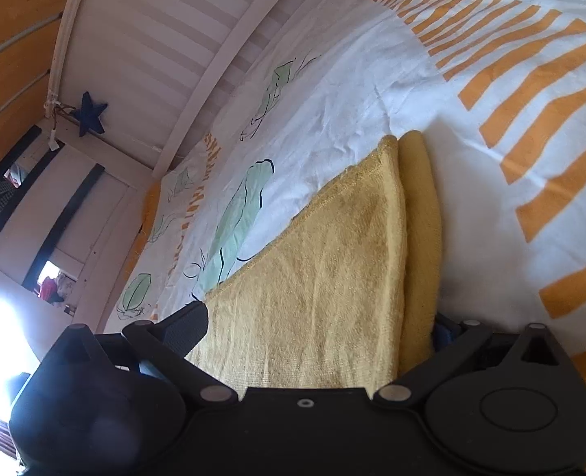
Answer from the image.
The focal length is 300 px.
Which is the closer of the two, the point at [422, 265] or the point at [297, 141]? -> The point at [422, 265] is closer to the camera.
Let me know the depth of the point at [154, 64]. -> Its depth is about 103.0 cm.
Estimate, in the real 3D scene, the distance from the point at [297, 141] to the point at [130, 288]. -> approx 83.0 cm
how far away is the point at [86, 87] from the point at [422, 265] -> Estimated: 163.6 cm.
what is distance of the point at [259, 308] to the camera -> It's about 22.5 cm away.
